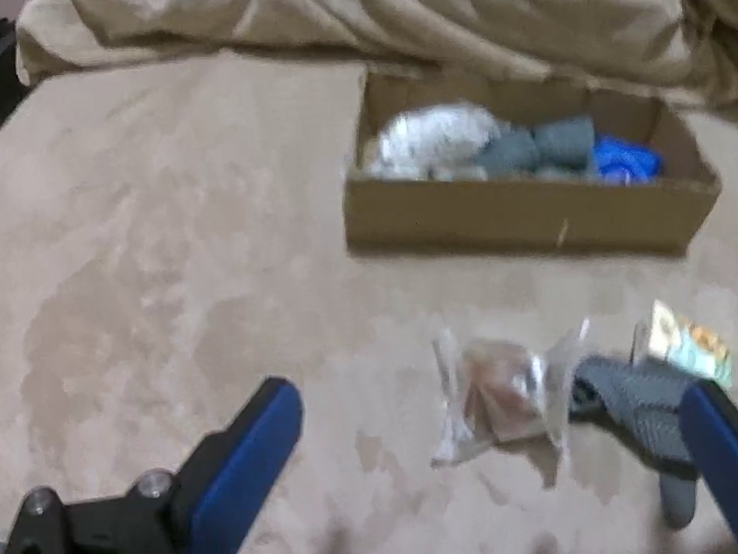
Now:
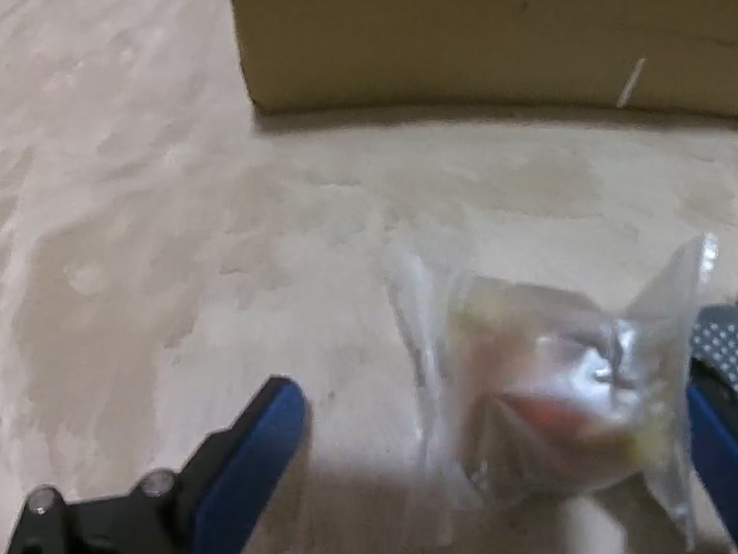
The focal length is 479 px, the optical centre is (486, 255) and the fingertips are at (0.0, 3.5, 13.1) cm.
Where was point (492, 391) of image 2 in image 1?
[478, 382]
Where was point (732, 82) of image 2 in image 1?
[627, 230]
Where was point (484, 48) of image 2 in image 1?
[481, 221]
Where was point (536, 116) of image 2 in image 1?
[510, 254]
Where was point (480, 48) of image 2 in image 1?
[479, 221]
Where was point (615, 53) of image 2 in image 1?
[553, 220]
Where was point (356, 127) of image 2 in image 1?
[410, 257]
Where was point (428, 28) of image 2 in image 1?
[452, 212]
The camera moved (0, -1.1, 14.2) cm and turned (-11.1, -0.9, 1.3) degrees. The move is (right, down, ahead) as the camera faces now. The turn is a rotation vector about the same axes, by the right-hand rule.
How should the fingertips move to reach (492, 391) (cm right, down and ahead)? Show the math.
Same point in image 1: (478, 382)
Lens distortion: small
Corrected for the turn = (478, 382) rotated by (11.1, 0.9, -1.3) degrees = (487, 286)
Parallax in y = 286 − 391 = -105 px
Pixels from centre = 286 − 255 = 31 px
Depth = (focal length × move down − pixels from centre × move ahead) ÷ parallax = (479 × (-1.1) − 31 × 14.2) ÷ (-105) = (-526.9 − 440.2) ÷ (-105) = -967.1 ÷ (-105) = 9.2 cm
Right of the camera = (x − centre x) × depth ÷ focal length = (492 − 486) × 9.2 ÷ 479 = 0.1 cm
Down from the camera = (y − centre y) × depth ÷ focal length = (391 − 255) × 9.2 ÷ 479 = 2.6 cm
From the fingertips = (right, down, depth) − fingertips = (0.1, 2.6, 9.2) − (0.0, 3.5, 13.1) = (0.1, -0.9, -3.9) cm
Between the fingers? maybe
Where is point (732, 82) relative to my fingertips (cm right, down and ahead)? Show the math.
Same point in image 1: (627, 230)
Lens distortion: too large to triangulate
Depth ≈ 17.0 cm
Right of the camera ≈ 10.2 cm
Down from the camera ≈ -7.1 cm
From the fingertips = (right, down, depth) − fingertips = (10.2, -7.1, 17.0) − (0.0, 3.5, 13.1) = (10.2, -10.6, 3.9) cm
Between the fingers? no
